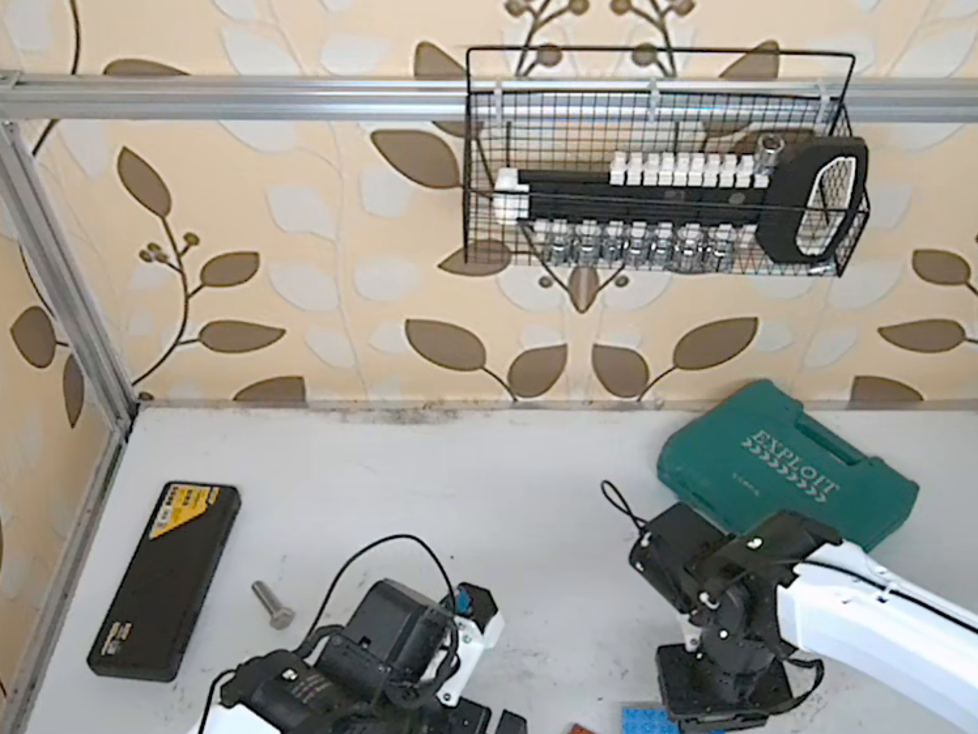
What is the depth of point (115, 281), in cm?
112.9
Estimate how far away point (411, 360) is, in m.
1.205
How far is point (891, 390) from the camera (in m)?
1.250
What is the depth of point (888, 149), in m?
0.990
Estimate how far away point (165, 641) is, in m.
0.991
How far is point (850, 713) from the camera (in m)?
0.963
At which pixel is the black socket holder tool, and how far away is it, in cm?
(804, 199), 84.9 cm
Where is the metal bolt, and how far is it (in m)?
(283, 618), 1.027 m
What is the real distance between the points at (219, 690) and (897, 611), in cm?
40.1
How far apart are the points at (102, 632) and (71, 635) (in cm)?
5.4
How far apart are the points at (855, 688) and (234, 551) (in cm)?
70.4
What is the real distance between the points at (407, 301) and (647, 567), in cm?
53.9
